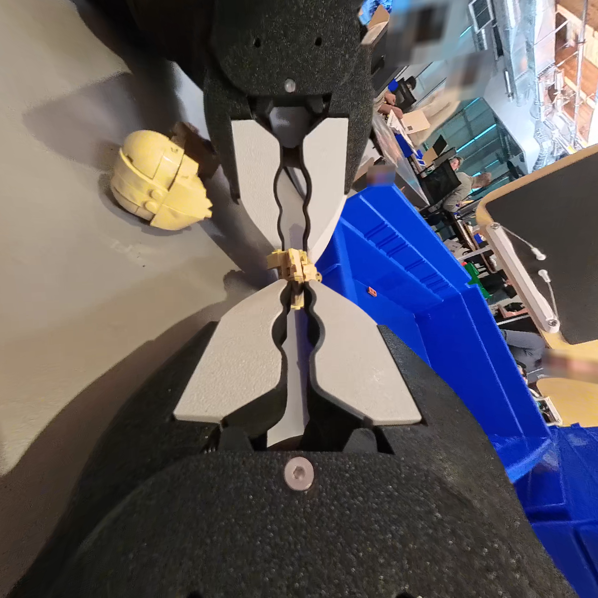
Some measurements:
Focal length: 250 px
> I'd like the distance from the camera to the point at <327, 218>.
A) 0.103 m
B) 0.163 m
B
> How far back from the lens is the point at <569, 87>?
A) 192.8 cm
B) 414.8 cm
B
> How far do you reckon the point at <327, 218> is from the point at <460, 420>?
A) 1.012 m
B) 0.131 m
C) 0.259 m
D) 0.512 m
B
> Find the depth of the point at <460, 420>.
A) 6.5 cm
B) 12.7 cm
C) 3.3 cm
A
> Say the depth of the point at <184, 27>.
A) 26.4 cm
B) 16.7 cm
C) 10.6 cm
B
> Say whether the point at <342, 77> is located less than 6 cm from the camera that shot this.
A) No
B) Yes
A
